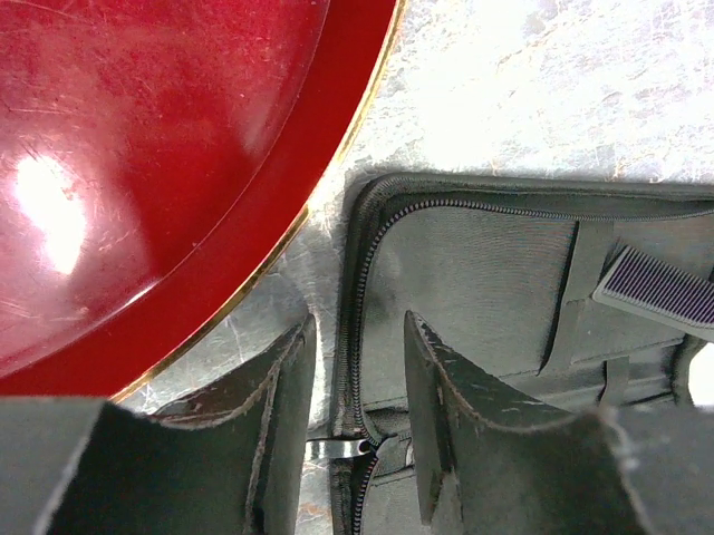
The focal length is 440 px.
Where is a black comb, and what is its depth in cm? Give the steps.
Location: (640, 284)
Edge pixels: (653, 319), (671, 265)
Apparent span = √((671 - 653)² + (319 - 265)²) = 57 px
Physical span ≈ 2.8 cm
Depth = focal length · physical span / apparent span = 440 · 2.8 / 57 = 21.6 cm
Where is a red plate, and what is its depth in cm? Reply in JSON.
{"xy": [164, 151], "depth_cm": 11.2}
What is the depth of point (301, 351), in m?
0.11
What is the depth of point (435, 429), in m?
0.08
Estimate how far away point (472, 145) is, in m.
0.15
